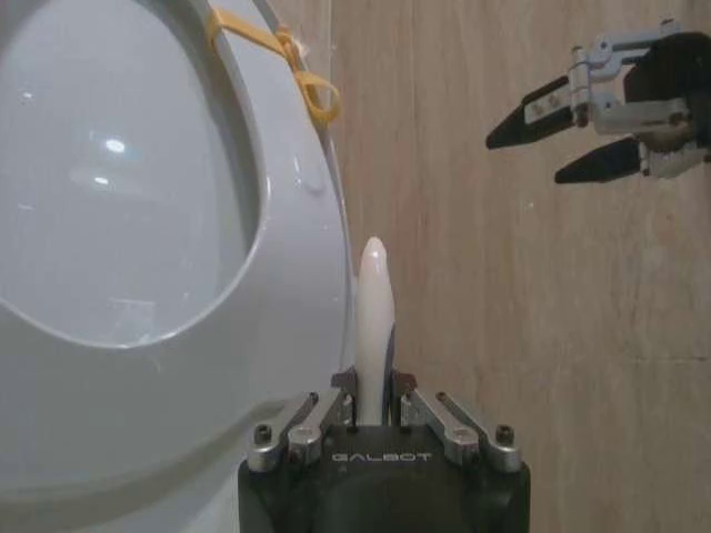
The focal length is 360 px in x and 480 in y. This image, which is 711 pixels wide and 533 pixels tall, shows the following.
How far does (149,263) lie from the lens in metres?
0.304

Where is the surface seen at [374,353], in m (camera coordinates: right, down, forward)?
(0.008, 0.029, 0.173)

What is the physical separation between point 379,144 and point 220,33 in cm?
41.4

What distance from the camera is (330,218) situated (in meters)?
0.343

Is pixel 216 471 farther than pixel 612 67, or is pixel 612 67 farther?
pixel 216 471

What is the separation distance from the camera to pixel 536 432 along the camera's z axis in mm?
490

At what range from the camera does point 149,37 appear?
1.132 ft

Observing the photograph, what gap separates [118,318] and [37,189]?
0.089 meters

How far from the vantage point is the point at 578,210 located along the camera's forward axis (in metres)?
0.470

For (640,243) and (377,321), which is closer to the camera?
(377,321)

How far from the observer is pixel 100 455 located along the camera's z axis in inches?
8.85

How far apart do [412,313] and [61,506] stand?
1.652 ft

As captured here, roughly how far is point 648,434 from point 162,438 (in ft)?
1.631

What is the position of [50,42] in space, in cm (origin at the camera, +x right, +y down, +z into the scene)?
(-24.8, -13.9, 29.2)

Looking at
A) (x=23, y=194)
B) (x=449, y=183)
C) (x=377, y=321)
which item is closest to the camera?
(x=377, y=321)

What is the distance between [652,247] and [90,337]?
0.564 m

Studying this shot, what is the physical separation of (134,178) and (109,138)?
0.101ft

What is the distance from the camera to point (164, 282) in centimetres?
30.8

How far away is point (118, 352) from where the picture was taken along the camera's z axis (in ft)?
0.728

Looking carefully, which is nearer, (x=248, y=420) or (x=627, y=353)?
(x=248, y=420)

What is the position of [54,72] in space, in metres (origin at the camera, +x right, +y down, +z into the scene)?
(-0.243, -0.120, 0.289)

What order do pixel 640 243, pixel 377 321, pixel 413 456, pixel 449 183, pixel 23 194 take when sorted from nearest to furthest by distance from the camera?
pixel 413 456
pixel 377 321
pixel 23 194
pixel 640 243
pixel 449 183

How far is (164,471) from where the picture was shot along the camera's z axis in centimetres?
25.7
